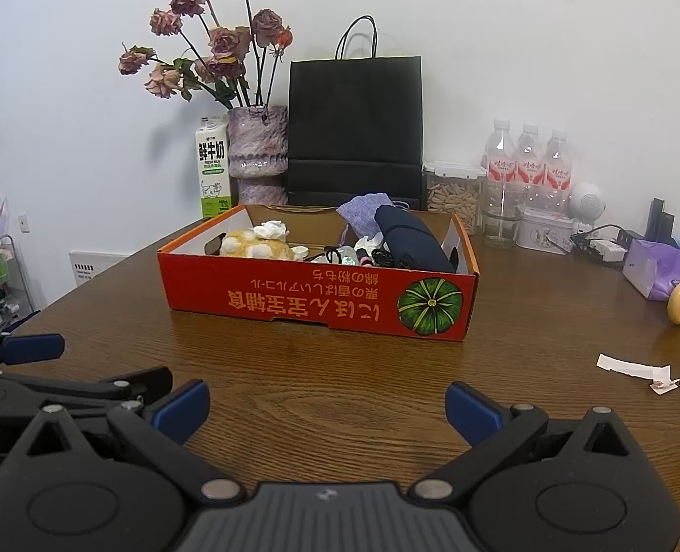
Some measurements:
Operator: Tell me how far it is between the spot at pixel [351, 212] and the spot at pixel [433, 315]. In centimeters, please.
Robot: Around 21.2 cm.
Operator: Find the distance between the spot at pixel [614, 271] and the camera. In centimeters, please.
Robot: Around 50.8 cm.
Operator: Straight-line distance, the spot at pixel [220, 283] to the spot at pixel [94, 201] (centimeters)?
Robot: Around 98.1 cm.
Operator: Is the spot at pixel [94, 201] located more distant from the camera compared to the spot at pixel [220, 283]?
Robot: Yes.
Operator: What's the distance from my viewpoint to the spot at pixel [433, 315] (centimeters)?
Robot: Around 32.3 cm.
